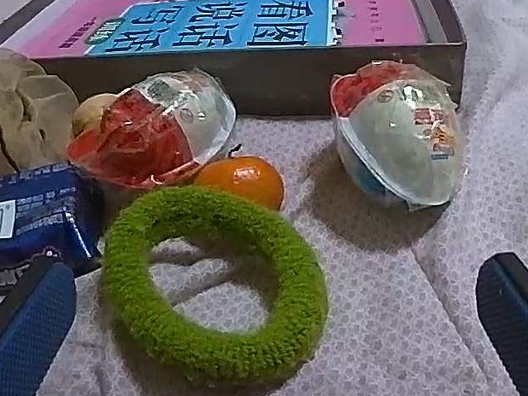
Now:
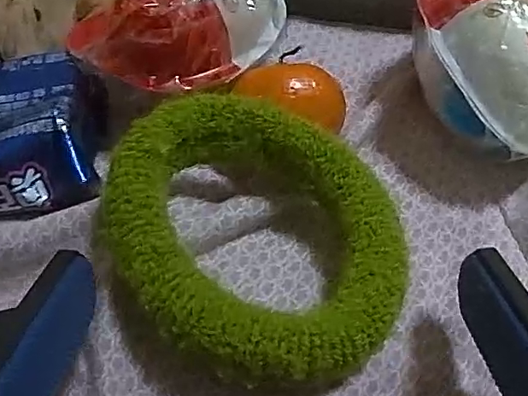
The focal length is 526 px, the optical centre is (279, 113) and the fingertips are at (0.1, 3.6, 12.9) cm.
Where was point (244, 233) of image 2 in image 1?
[210, 286]
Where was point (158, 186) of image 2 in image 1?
[139, 254]
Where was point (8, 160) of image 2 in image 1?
[31, 246]
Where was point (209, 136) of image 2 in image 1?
[175, 217]
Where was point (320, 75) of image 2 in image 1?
[259, 163]
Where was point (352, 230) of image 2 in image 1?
[281, 274]
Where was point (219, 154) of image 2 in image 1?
[184, 230]
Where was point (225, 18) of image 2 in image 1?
[184, 128]
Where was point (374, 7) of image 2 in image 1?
[311, 99]
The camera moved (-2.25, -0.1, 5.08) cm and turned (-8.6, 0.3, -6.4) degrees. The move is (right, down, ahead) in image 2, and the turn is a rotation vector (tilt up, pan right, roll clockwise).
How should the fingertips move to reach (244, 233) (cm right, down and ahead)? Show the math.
Same point in image 1: (210, 286)
Lens distortion: too large to triangulate
Depth by eye ≈ 14.2 cm
Right of the camera = (x − centre x) × depth / focal length = (244 − 279) × 14.2 / 526 = -0.9 cm
Down from the camera = (y − centre y) × depth / focal length = (233 − 113) × 14.2 / 526 = 3.2 cm
Offset = (right, down, depth) − fingertips = (-0.9, 3.2, 14.2) − (0.1, 3.6, 12.9) = (-1.0, -0.4, 1.3) cm
If I closed now, would that point be between the fingertips? maybe
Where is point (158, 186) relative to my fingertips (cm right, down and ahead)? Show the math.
Same point in image 1: (139, 254)
Lens distortion: too large to triangulate
Depth by eye ≈ 11.9 cm
Right of the camera = (x − centre x) × depth / focal length = (158 − 279) × 11.9 / 526 = -2.7 cm
Down from the camera = (y − centre y) × depth / focal length = (186 − 113) × 11.9 / 526 = 1.7 cm
Offset = (right, down, depth) − fingertips = (-2.7, 1.7, 11.9) − (0.1, 3.6, 12.9) = (-2.8, -1.9, -1.0) cm
If I closed now, would that point be between the fingertips? no
